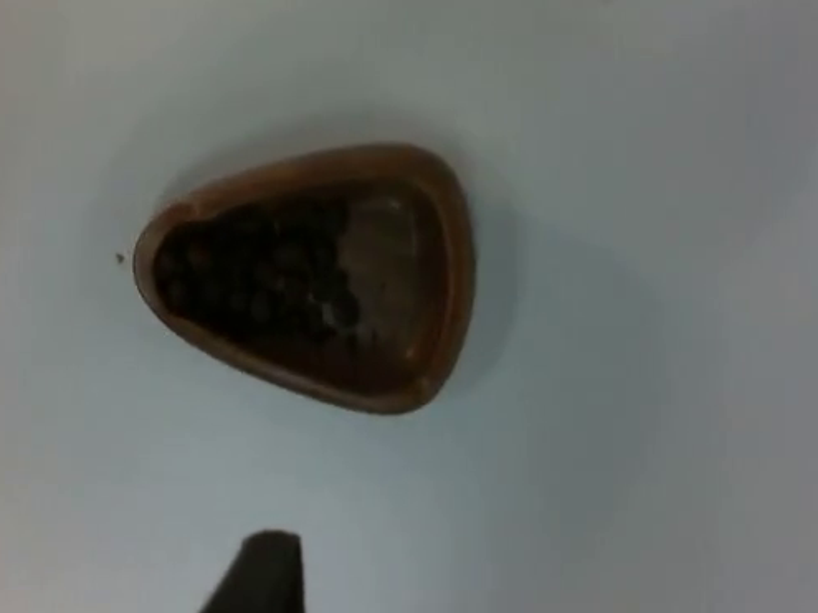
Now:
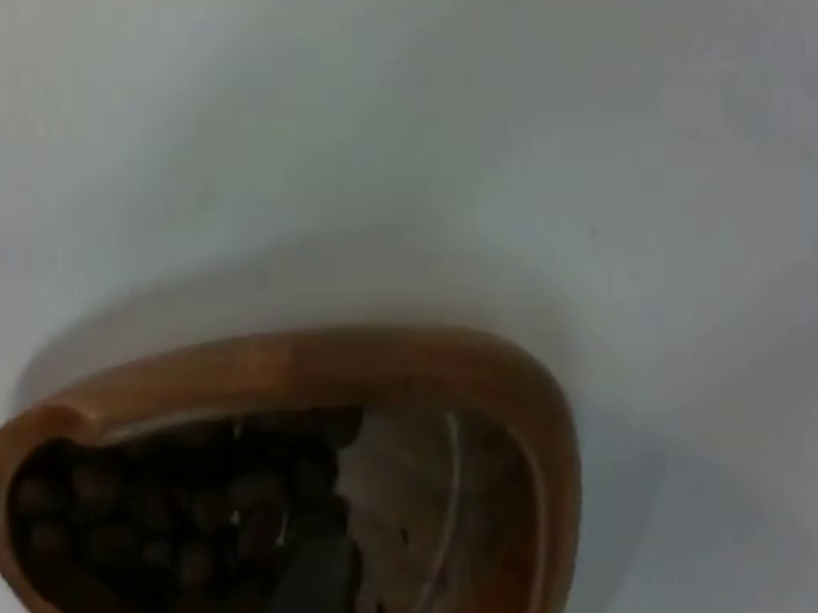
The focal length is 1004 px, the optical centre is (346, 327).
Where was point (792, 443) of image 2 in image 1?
[619, 212]
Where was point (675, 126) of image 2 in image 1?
[516, 24]
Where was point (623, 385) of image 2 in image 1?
[510, 185]
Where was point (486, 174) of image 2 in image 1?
[410, 64]
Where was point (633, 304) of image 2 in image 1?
[508, 134]
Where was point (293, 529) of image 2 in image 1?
[318, 286]
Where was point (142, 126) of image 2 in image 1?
[208, 56]
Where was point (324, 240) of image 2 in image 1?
[319, 113]
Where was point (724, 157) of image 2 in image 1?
[549, 39]
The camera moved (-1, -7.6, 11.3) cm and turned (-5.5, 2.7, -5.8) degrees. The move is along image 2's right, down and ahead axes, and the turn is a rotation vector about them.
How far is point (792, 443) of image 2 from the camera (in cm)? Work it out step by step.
Same point in image 1: (619, 212)
Lens distortion: small
Without the rotation = (619, 212) rotated by (5.5, -2.7, 5.8) degrees = (587, 141)
Disparity in y = 141 - 443 = -302 px
Pixels from centre = 141 - 327 = -186 px
Depth = (focal length * move down - pixels from centre * move ahead) / disparity = (1004 * (-7.6) - (-186) * 11.3) / (-302) = (-7630.4 - (-2101.8)) / (-302) = -5528.6 / (-302) = 18.3 cm
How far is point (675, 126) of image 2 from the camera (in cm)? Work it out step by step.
Same point in image 1: (516, 24)
Lens distortion: small
Without the rotation = (516, 24) rotated by (5.5, -2.7, 5.8) degrees = (508, -65)
Disparity in y = -65 - 126 = -191 px
Pixels from centre = -65 - 327 = -392 px
Depth = (focal length * move down - pixels from centre * move ahead) / disparity = (1004 * (-7.6) - (-392) * 11.3) / (-191) = (-7630.4 - (-4429.6)) / (-191) = -3200.8 / (-191) = 16.8 cm
